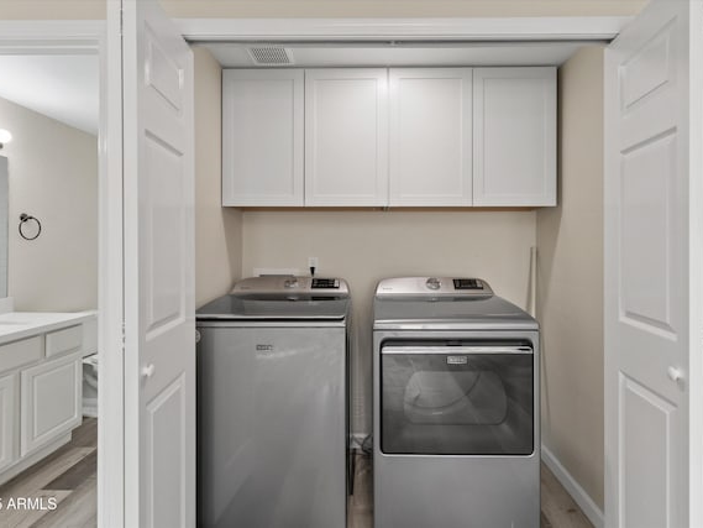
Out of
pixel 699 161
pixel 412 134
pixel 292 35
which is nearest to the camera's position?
pixel 699 161

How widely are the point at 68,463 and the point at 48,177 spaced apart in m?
1.06

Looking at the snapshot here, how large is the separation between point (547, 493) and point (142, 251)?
2.31 metres

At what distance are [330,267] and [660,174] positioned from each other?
6.29 ft

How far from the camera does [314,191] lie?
102 inches

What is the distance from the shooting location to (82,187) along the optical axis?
1.70 m

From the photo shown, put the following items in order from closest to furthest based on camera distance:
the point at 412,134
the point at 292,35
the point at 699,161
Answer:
the point at 699,161 < the point at 292,35 < the point at 412,134

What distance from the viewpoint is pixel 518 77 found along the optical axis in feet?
8.31

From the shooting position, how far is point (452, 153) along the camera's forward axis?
8.41 ft

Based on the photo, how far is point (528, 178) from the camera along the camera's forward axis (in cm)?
254

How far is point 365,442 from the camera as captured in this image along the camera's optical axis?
286 centimetres

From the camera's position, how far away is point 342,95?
2563 mm

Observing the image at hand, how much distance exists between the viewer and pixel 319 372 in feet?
6.48

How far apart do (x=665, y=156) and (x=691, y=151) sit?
0.12 m

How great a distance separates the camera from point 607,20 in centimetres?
155

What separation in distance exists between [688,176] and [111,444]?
1.63 metres

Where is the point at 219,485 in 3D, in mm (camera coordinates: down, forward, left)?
(950, 1985, 566)

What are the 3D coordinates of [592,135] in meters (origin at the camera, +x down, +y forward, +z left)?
(-0.61, 2.15, -1.15)

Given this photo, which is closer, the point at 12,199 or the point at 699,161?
the point at 699,161

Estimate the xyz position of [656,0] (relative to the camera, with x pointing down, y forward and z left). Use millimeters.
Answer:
(-739, 1264, -857)

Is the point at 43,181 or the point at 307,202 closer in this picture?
the point at 43,181

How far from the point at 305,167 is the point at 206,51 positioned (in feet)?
2.46

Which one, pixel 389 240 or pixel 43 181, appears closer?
pixel 43 181
